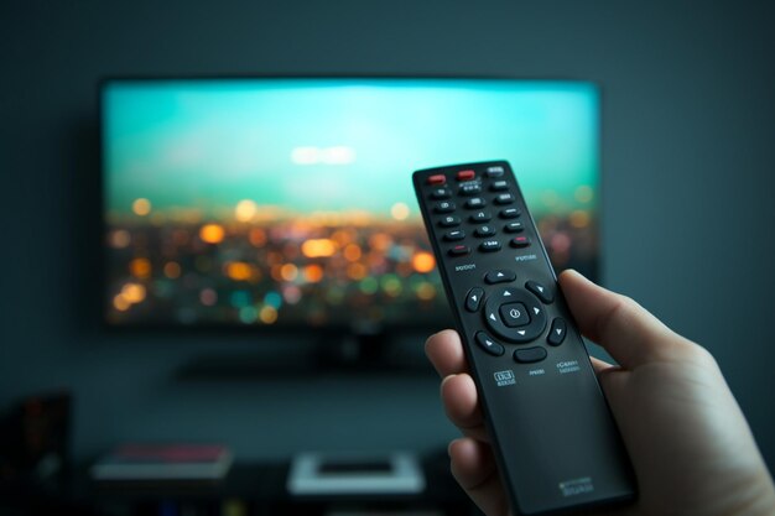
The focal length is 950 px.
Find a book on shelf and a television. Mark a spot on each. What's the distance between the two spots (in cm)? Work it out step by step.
Book on shelf: at (164, 463), depth ≈ 179.3 cm
Television: at (320, 192), depth ≈ 187.3 cm
Offset in the image plane ≈ 59.1 cm
Depth offset = 187.3 - 179.3 = 8.0 cm
Total distance = √(offset in the image plane² + depth offset²) = √(59.1² + 8.0²) = 59.6 cm
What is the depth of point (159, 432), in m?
1.98
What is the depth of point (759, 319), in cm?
199.8
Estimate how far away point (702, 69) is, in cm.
198.9
